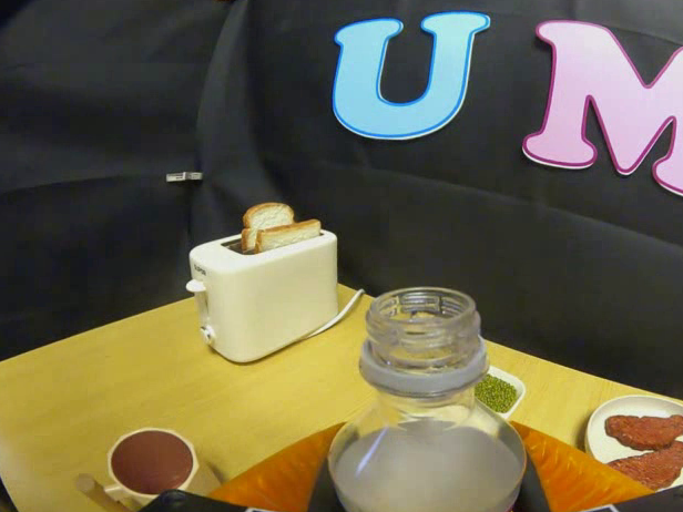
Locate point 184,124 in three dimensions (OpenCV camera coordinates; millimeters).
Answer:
(-507, -458, 982)

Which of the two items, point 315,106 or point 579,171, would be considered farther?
point 315,106

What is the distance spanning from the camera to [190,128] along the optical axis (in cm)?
100.0

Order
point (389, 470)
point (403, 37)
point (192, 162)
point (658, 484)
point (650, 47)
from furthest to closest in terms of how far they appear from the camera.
point (192, 162) > point (403, 37) > point (650, 47) > point (658, 484) > point (389, 470)

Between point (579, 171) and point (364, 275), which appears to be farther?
point (364, 275)

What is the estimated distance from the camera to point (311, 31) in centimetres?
73.2

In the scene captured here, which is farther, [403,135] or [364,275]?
[364,275]

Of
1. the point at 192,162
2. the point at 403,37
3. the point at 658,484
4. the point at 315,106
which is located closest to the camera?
the point at 658,484

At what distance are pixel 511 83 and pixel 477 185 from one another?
0.209 metres

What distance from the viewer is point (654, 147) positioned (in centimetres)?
35.3

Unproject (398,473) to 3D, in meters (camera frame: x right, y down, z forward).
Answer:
(0.012, 0.071, 0.085)

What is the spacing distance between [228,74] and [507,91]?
0.858 meters

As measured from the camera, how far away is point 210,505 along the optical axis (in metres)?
0.070

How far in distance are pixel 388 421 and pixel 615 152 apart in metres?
0.532

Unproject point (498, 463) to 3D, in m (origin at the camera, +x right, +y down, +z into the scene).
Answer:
(0.042, 0.071, 0.083)

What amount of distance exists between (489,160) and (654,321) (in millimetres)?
400

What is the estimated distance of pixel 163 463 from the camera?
222 mm

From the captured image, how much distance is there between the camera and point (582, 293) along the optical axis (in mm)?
464

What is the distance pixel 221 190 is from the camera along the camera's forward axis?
105.8 centimetres

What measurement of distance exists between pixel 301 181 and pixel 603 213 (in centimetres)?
61.9

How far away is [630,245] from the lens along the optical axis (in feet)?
1.326

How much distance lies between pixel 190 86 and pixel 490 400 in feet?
3.893

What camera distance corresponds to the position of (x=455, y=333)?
3.38 inches
